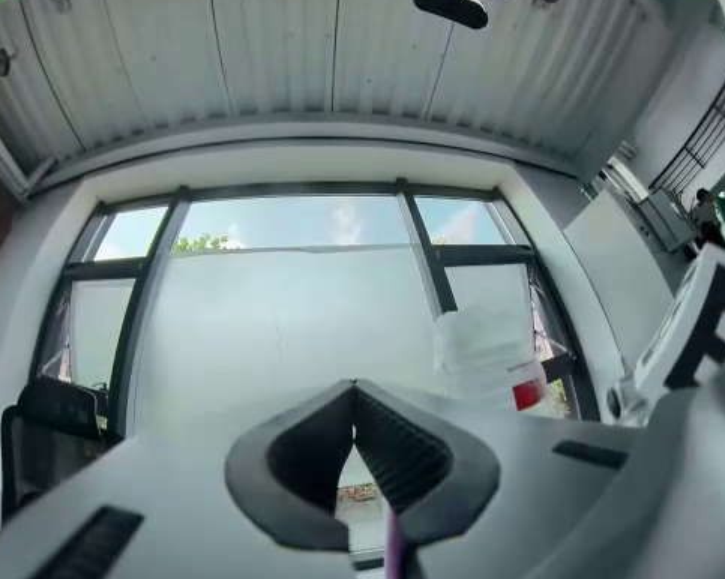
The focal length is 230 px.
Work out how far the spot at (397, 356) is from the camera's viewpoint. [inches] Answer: Approx. 42.9 inches
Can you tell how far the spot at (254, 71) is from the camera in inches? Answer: Approx. 37.0 inches
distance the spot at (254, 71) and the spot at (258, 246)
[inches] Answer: Approx. 45.0 inches
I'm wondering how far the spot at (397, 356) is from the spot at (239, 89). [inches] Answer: Approx. 74.3 inches
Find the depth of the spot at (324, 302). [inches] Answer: Approx. 46.1 inches
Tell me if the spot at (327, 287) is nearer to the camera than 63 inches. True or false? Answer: True
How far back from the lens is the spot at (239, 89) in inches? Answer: Approx. 40.1 inches
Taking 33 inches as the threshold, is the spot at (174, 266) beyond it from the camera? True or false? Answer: True
